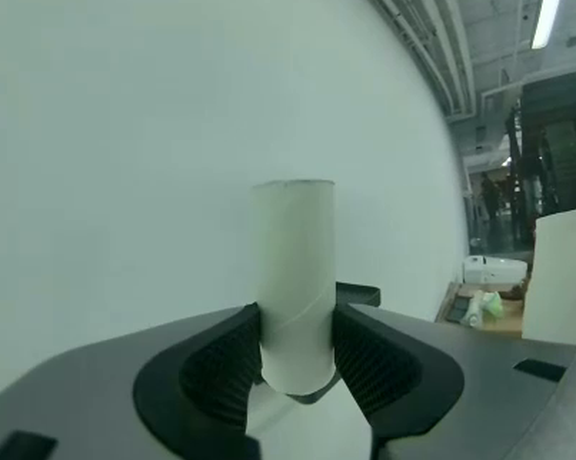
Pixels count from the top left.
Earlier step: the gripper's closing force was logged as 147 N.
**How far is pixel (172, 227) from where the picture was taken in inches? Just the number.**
8.1

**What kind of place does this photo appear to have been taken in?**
An indoor workspace

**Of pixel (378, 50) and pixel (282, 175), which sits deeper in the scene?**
pixel (378, 50)

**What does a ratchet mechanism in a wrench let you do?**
It lets you keep turning a fastener in one direction without taking the wrench off to reposition it.

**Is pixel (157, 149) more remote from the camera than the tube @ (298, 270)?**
Yes

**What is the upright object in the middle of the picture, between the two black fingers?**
A white cylinder

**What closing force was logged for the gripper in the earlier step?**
The logged closing force was 147 N.

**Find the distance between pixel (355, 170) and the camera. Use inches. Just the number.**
17.9

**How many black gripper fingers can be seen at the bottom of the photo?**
There are two black gripper fingers.

